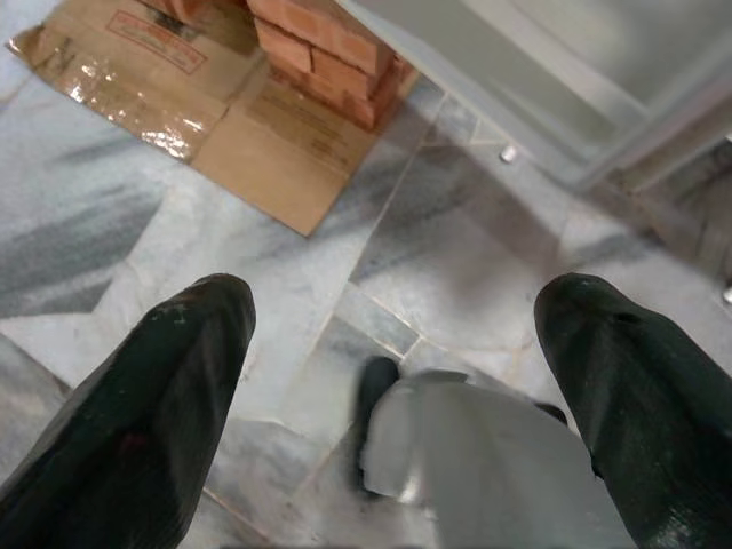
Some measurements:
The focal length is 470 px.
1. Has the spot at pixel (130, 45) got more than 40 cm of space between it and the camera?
yes
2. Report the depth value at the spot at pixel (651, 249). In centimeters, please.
70.9 cm
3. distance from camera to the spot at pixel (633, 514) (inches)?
2.7 in
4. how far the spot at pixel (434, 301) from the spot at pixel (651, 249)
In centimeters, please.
34.9 cm
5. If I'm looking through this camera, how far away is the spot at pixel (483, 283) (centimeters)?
69.4 cm
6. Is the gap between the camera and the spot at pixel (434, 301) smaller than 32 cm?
no
